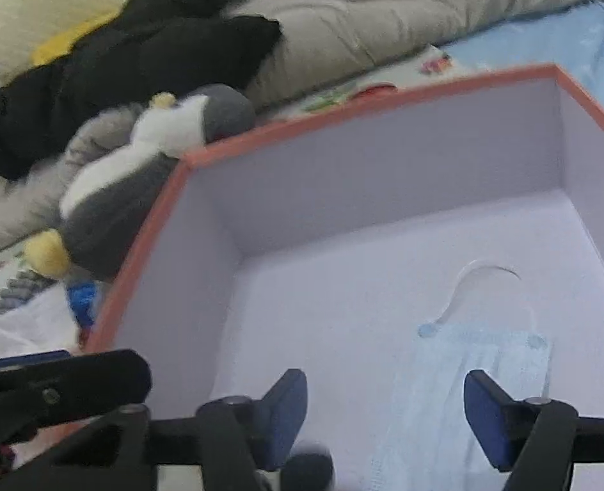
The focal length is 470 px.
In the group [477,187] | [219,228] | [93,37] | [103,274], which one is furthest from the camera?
[93,37]

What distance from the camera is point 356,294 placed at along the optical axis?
36.2 centimetres

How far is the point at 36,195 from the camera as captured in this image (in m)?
0.699

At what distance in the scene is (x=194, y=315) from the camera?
0.347 metres

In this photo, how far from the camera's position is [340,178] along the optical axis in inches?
14.96

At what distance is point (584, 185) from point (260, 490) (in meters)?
0.327

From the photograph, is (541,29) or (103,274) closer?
(103,274)

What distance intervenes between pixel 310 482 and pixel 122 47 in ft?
2.072

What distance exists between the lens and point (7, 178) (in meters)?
0.769

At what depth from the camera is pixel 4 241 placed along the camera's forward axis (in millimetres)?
704

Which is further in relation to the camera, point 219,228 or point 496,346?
point 219,228

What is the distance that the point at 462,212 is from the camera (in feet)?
1.253

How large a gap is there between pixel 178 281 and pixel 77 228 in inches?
6.22

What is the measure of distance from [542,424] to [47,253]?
1.468ft

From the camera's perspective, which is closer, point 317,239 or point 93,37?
point 317,239

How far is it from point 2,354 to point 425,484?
36.7cm

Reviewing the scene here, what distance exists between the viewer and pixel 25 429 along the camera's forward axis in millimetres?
98

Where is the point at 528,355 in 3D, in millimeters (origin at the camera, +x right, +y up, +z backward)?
(139, -68, -264)

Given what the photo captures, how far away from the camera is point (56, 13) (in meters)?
1.595

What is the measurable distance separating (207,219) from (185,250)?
0.155 ft

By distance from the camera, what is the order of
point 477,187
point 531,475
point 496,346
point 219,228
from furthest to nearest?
point 219,228
point 477,187
point 496,346
point 531,475

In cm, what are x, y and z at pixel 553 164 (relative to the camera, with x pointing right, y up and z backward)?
(20.1, 6.9, -34.2)

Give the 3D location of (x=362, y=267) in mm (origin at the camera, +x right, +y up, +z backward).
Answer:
(49, -18, -380)
